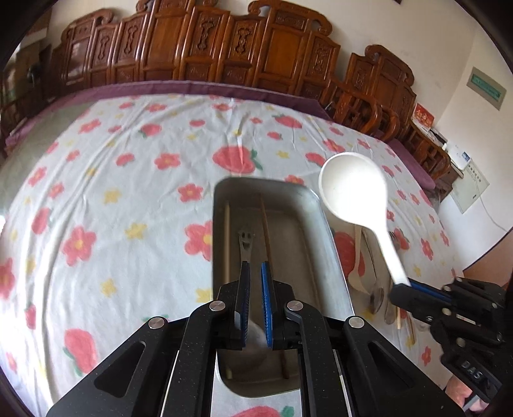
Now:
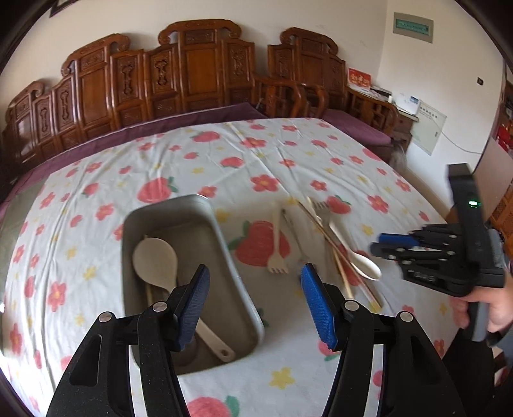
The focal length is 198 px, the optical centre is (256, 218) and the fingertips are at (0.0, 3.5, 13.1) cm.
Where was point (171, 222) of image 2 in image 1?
[258, 203]
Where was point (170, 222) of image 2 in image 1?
[257, 203]
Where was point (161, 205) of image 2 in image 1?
[260, 182]
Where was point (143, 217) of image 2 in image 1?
[235, 188]
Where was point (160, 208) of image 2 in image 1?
[259, 185]
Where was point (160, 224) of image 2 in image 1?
[244, 200]
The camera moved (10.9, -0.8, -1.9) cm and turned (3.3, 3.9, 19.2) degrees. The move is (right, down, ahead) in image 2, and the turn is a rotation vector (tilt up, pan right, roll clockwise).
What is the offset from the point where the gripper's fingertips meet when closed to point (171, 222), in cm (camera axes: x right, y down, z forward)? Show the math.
Match in image 1: (258, 203)
Lens distortion: too large to triangulate
Depth ~ 27.1 cm
Right of the camera ~ -12.5 cm
Down from the camera ~ 0.5 cm
From the fingertips = (right, down, depth) - fingertips = (-12.5, 0.5, 27.1) - (0.0, 3.5, 13.1) = (-12.5, -3.0, 14.0) cm
Would the fingertips close on that exact spot? no
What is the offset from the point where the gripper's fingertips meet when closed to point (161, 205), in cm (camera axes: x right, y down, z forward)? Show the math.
Match in image 1: (260, 182)
Lens distortion: too large to triangulate
Depth ~ 24.6 cm
Right of the camera ~ -12.8 cm
Down from the camera ~ -1.8 cm
From the fingertips = (right, down, depth) - fingertips = (-12.8, -1.8, 24.6) - (0.0, 3.5, 13.1) = (-12.8, -5.3, 11.5) cm
Would the fingertips close on that exact spot? no
